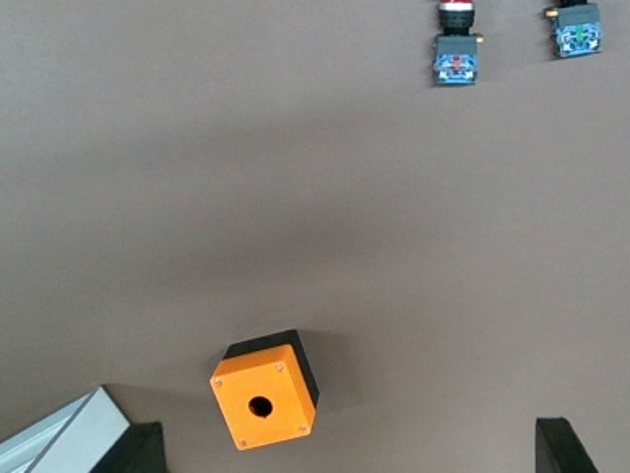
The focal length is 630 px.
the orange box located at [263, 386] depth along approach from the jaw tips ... 15.0 inches.
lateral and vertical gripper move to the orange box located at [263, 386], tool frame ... Left by 3.9 inches, then down by 5.8 inches.
